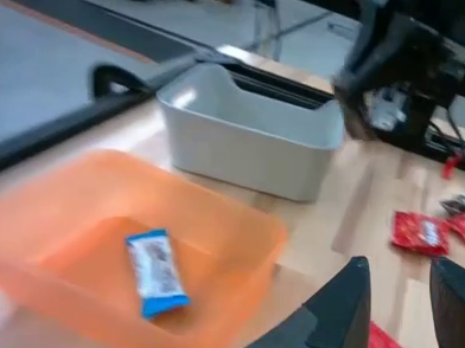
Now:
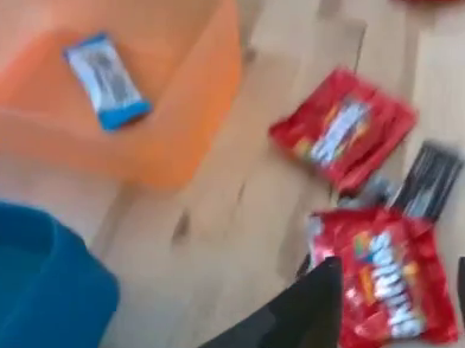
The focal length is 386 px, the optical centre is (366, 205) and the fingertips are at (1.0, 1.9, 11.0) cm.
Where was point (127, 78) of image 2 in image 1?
[174, 271]
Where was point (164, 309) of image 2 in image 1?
out of view
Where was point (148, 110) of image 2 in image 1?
[188, 305]
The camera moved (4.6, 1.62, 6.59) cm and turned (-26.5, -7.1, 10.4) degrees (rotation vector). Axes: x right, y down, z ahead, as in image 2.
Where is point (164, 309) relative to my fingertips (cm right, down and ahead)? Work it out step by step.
In image 1: out of view, so can't triangulate
Estimated depth ≈ 20.6 cm
Right of the camera = (x - centre x) * depth / focal length = (164 - 366) * 20.6 / 386 = -10.8 cm
Down from the camera = (y - centre y) * depth / focal length = (309 - 205) * 20.6 / 386 = 5.6 cm
Offset = (right, down, depth) - fingertips = (-10.8, 5.6, 20.6) - (1.0, 1.9, 11.0) = (-11.8, 3.7, 9.6) cm
Is that point where the fingertips would close? no
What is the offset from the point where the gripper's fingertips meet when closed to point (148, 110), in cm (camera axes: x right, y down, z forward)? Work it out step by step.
In image 1: (188, 305)
Lens distortion: small
Without the rotation = (188, 305) rotated by (26.5, 7.1, -10.4) degrees = (251, 148)
Shift in x = 251 - 148 = 103 px
Pixels from centre = 251 - 366 = -115 px
Depth = (focal length * move right - pixels from centre * move ahead) / shift = (386 * 4.6 - (-115) * 6.59) / 103 = (1775.6 - (-757.85)) / 103 = 2533.45 / 103 = 24.6 cm
Right of the camera ≈ -14.0 cm
Down from the camera ≈ -6.2 cm
Offset = (right, down, depth) - fingertips = (-14.0, -6.2, 24.6) - (1.0, 1.9, 11.0) = (-15.0, -8.1, 13.6) cm
Is that point where the fingertips would close? no
